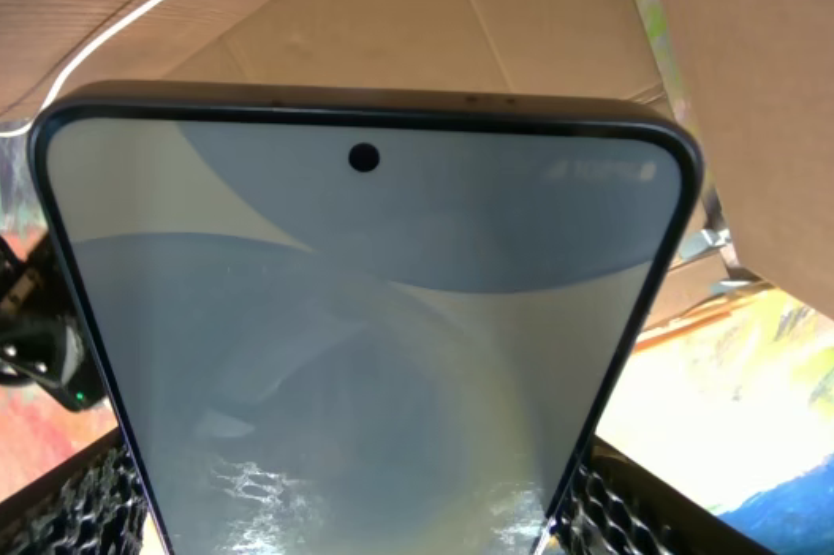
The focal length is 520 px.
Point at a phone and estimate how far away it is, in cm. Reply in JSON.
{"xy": [367, 261], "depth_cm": 6.5}
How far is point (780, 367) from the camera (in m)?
1.014
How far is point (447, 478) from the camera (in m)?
0.088
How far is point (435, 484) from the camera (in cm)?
8.9
